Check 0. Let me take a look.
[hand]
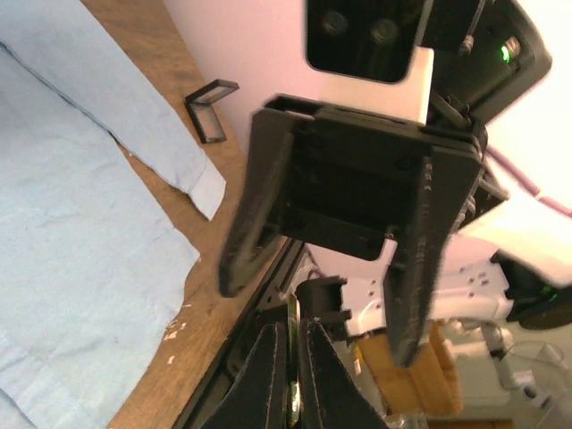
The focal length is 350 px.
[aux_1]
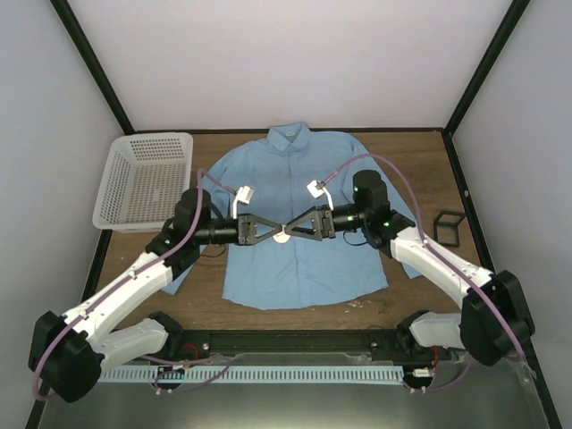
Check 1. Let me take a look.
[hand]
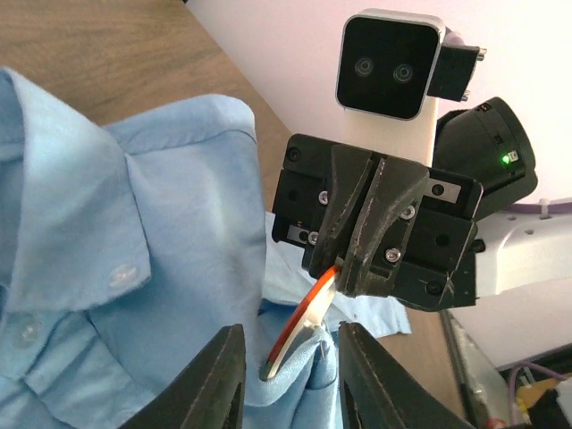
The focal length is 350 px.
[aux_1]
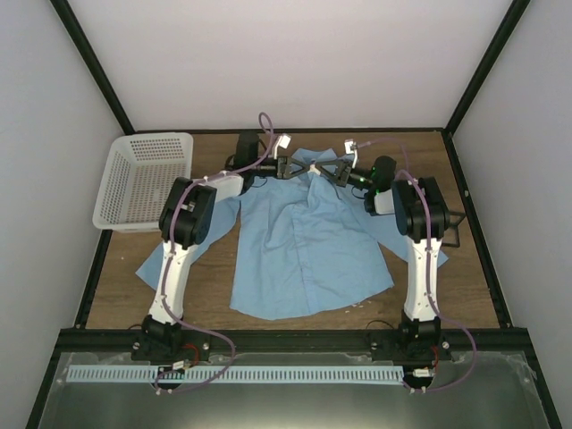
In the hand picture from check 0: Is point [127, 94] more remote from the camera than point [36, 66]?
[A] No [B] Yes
B
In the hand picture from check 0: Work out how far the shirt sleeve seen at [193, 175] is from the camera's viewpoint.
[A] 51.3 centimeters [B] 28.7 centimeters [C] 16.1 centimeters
A
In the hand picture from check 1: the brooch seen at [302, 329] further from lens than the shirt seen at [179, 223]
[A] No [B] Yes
A
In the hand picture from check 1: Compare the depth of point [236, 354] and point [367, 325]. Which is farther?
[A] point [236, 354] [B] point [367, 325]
B
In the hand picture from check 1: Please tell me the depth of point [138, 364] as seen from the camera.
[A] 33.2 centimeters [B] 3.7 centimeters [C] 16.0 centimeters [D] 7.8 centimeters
C
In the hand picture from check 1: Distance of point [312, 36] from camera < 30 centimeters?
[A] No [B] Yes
A
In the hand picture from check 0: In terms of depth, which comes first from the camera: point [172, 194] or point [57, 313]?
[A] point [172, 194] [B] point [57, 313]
B
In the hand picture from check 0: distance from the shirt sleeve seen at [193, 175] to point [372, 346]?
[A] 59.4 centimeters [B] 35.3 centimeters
A
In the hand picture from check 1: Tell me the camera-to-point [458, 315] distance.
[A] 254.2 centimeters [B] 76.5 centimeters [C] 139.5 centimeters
B
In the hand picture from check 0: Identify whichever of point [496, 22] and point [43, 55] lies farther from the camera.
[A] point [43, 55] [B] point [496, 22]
A
